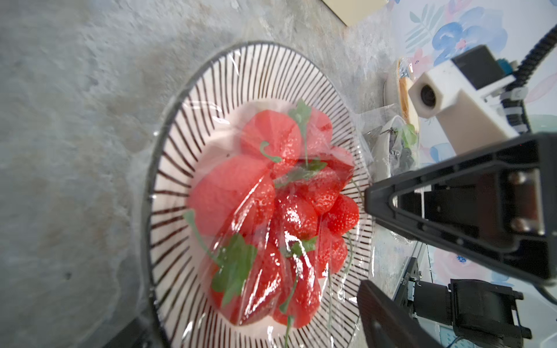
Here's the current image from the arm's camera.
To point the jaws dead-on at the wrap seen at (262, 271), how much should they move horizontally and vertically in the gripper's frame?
0.6 cm left / 1.0 cm up
